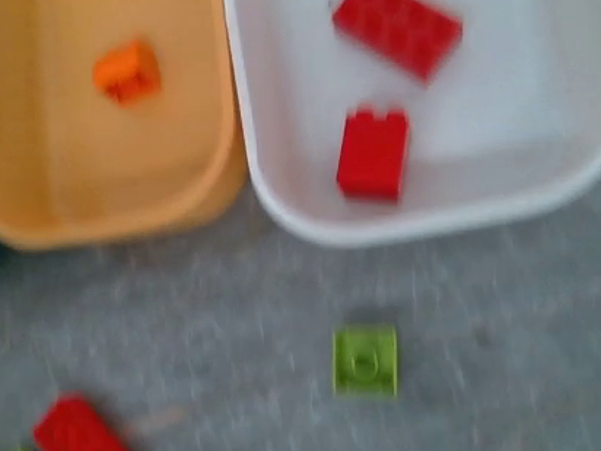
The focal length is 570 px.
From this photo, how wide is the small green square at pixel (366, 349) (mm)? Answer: About 31 mm.
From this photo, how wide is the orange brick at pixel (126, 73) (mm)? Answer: About 41 mm.
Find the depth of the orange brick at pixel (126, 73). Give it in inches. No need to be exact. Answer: Around 13 in.
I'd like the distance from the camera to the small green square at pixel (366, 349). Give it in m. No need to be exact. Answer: 0.29 m from the camera.
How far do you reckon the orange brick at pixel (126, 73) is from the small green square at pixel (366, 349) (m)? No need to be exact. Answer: Roughly 0.21 m.
